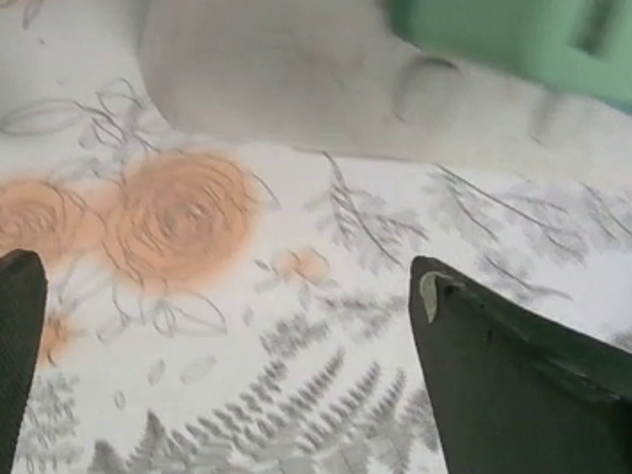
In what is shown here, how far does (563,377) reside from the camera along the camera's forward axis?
0.285 ft

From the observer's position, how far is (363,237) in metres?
0.221

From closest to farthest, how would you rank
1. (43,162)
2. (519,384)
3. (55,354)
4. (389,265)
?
(519,384) < (43,162) < (55,354) < (389,265)

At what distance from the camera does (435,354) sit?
13.6cm

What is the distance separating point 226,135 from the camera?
14.8 cm

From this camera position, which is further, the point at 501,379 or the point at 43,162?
the point at 43,162

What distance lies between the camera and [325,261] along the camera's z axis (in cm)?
22.1

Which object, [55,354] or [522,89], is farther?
[55,354]

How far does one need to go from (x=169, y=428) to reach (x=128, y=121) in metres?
0.115

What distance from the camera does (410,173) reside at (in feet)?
0.703

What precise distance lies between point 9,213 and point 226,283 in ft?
0.223

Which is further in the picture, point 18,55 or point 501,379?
point 18,55

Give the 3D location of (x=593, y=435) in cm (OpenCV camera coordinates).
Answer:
(2.9, 2.1, 7.9)

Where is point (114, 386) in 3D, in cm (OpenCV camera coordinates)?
(-6.3, 4.7, 21.5)

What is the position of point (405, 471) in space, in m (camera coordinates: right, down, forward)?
(0.036, 0.096, 0.302)

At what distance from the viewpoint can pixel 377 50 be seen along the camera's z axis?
150 millimetres

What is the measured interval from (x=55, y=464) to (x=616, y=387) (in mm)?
193

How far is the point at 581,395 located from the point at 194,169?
0.408ft

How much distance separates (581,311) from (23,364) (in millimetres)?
221

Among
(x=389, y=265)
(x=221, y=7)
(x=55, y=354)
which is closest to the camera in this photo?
(x=221, y=7)

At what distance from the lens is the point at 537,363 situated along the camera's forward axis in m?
0.092

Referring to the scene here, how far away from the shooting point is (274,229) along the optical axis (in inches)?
8.10

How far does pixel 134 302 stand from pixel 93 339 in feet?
0.056
